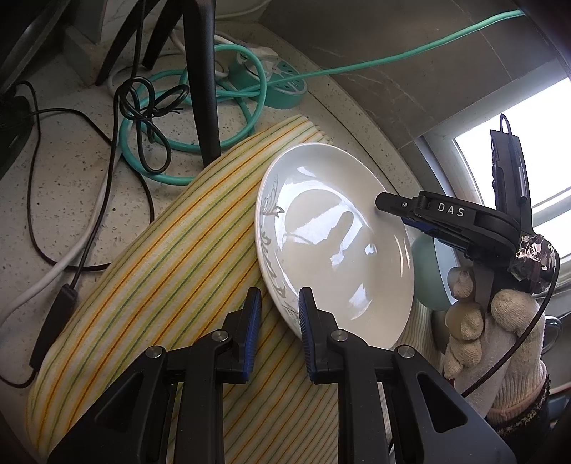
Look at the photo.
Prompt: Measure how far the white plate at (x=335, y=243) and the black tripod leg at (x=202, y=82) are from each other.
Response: 0.156 metres

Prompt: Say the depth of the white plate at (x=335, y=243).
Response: 0.177 metres

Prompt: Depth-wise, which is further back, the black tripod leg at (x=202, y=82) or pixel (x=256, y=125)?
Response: pixel (x=256, y=125)

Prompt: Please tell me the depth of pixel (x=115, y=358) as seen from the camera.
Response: 0.078 metres

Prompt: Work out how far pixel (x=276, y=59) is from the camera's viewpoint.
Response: 0.203 metres

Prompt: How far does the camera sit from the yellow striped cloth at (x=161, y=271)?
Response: 0.106 metres

